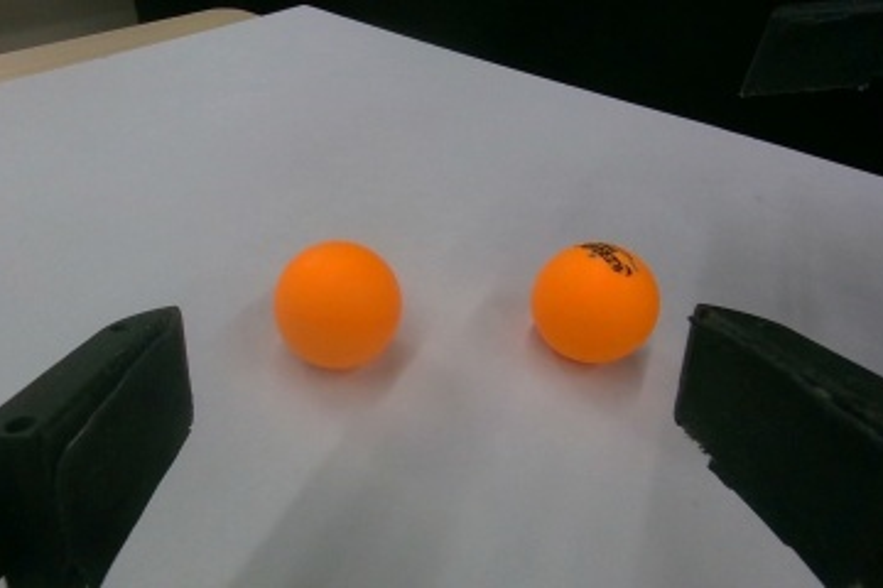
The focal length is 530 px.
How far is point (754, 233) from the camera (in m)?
0.258
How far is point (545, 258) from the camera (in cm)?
22.9
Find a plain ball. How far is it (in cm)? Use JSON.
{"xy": [337, 302], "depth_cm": 15.2}
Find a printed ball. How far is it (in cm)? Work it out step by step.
Pixel: (594, 302)
Endpoints: (531, 303), (658, 303)
Size in pixels = 658 - 531 = 127 px
Physical size ≈ 3.8 cm
Distance = focal length · physical size / size in pixels = 530 · 3.8 / 127 = 15.9 cm
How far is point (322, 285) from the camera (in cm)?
15.3
